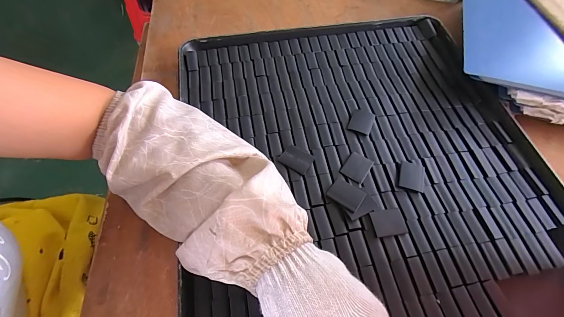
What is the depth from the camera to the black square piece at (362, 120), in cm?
33.3
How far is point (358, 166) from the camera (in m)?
0.300
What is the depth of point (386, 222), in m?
0.270
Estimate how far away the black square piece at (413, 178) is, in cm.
29.7
